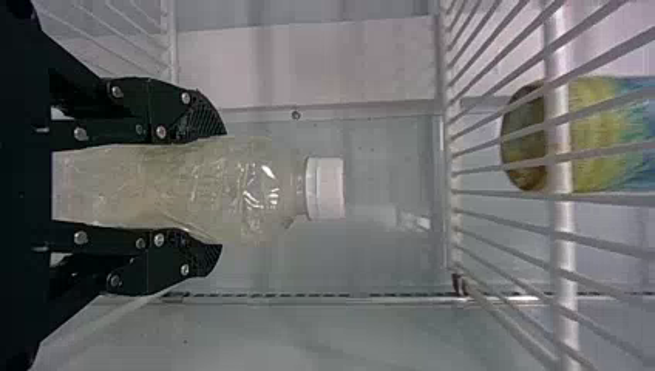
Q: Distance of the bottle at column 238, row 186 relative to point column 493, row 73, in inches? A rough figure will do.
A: About 11 in
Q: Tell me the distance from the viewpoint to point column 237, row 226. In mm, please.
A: About 148 mm
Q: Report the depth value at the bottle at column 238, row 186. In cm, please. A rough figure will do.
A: About 15 cm
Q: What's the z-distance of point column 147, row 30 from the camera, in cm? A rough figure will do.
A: About 35 cm
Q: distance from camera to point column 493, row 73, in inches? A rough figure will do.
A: About 13 in
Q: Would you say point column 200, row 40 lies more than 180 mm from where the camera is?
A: Yes
